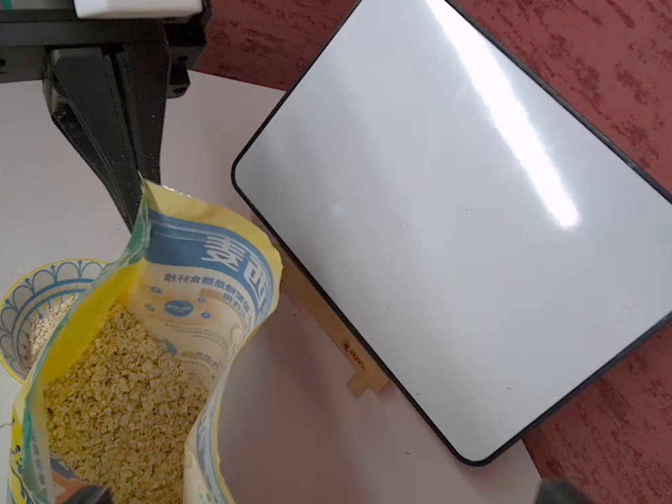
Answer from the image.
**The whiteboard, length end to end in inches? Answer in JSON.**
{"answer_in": 16.3}

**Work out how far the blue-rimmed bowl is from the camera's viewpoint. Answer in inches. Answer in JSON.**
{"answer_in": 15.9}

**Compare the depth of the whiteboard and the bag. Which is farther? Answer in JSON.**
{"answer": "whiteboard"}

